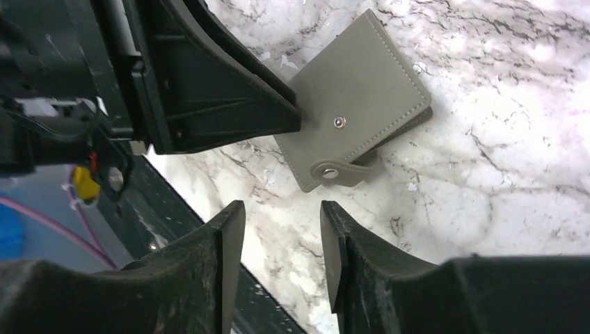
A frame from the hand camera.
1. Does the card holder at pixel 363,95 measure less than 4cm from side to side? (yes/no)
No.
2. If I'm looking through this camera, how far away is the card holder at pixel 363,95?
17.8cm.
